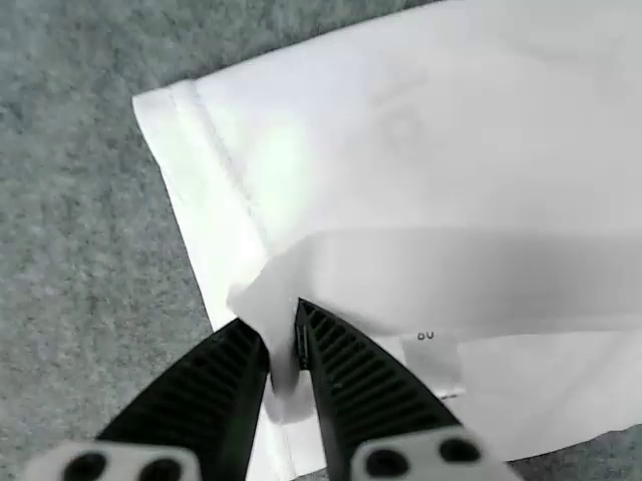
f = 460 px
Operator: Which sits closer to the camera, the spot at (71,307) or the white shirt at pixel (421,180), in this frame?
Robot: The white shirt at pixel (421,180) is in front.
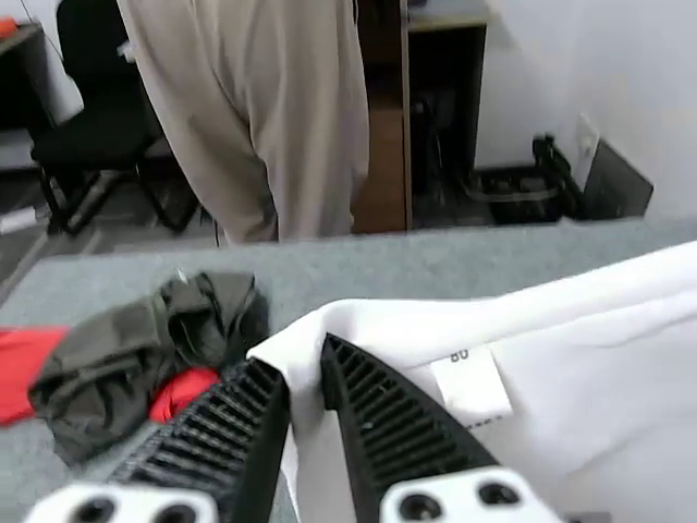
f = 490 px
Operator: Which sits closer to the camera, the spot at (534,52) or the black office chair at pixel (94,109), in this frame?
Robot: The spot at (534,52) is in front.
